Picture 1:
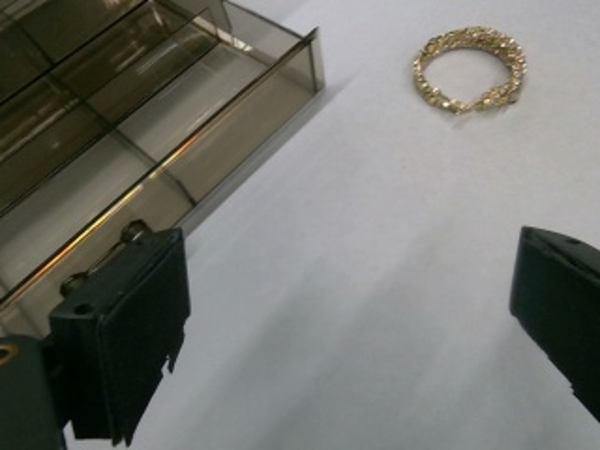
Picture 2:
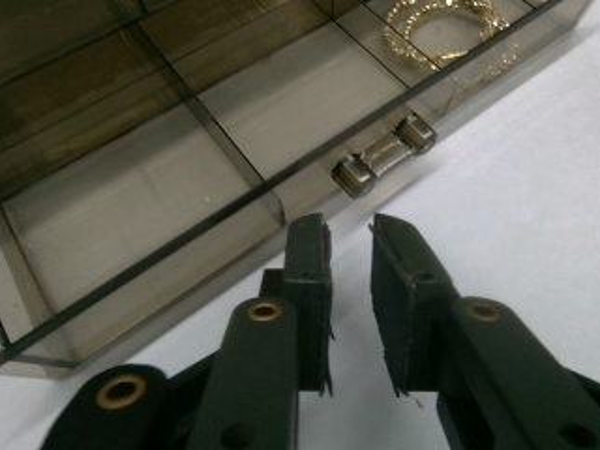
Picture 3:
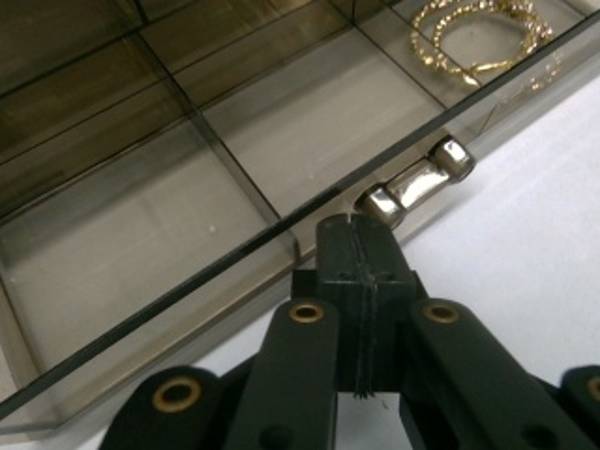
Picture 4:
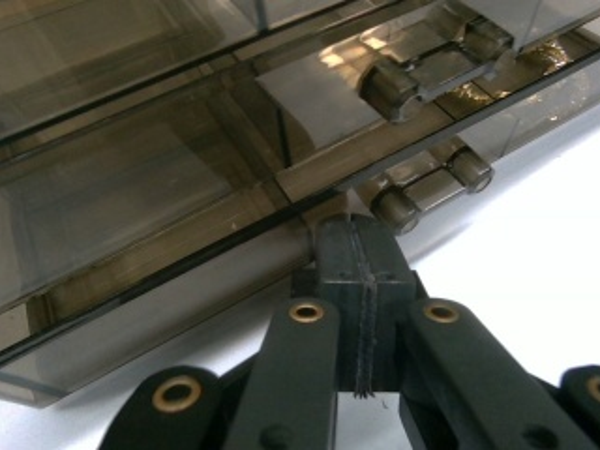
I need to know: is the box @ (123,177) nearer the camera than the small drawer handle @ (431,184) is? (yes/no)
yes
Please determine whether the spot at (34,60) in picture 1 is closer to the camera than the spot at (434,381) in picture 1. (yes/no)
no
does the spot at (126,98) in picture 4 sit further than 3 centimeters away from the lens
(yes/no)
yes
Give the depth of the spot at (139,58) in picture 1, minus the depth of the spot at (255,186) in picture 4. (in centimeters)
9.0 centimeters
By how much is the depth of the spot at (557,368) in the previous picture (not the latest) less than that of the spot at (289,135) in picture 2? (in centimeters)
4.9 centimeters
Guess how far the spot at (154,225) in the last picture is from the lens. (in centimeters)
approximately 8.7 centimeters
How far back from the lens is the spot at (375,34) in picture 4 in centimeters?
approximately 7.8 centimeters
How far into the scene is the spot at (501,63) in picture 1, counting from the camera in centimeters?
approximately 17.3 centimeters
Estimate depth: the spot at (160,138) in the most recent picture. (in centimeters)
approximately 7.2 centimeters
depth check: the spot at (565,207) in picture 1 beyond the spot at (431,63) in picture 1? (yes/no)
no
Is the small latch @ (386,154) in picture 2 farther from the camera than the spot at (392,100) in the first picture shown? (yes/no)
no
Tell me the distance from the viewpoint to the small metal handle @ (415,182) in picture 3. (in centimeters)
approximately 11.0 centimeters
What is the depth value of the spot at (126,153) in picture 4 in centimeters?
approximately 7.1 centimeters
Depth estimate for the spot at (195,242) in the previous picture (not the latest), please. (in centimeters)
approximately 12.4 centimeters
